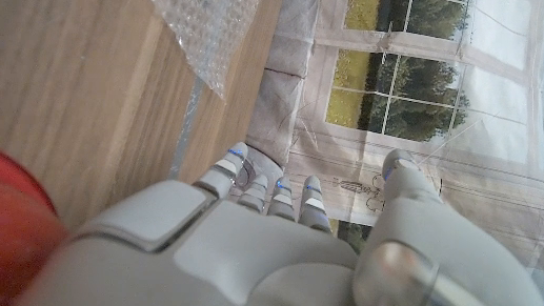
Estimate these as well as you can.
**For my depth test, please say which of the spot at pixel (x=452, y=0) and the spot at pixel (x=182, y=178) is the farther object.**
The spot at pixel (x=452, y=0)

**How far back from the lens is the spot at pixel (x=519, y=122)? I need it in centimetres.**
Approximately 43.2 centimeters

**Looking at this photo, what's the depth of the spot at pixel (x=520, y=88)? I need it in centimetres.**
Approximately 44.5 centimeters

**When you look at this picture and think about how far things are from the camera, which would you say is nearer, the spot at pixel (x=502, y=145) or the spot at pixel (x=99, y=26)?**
The spot at pixel (x=99, y=26)

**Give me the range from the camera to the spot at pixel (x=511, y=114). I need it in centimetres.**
Approximately 43.3 centimeters

